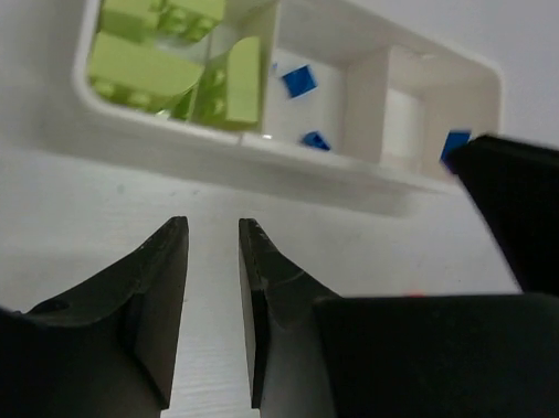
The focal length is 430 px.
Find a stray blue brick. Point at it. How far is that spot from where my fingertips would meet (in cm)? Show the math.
Where the fingertips would meet: pixel (218, 227), depth ~ 14.9 cm
Stray blue brick: pixel (301, 81), depth ~ 28.1 cm
Forward = object depth - fingertip depth = 28.1 - 14.9 = 13.2 cm
Right of the fingertips ~ 4.8 cm
Down from the fingertips ~ -8.1 cm
Total distance = sqrt(forward**2 + right**2 + down**2) = sqrt(13.2**2 + 4.8**2 + (-8.1)**2) = 16.2 cm
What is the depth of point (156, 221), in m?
0.243
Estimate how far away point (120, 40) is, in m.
0.183
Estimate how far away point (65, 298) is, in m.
0.079
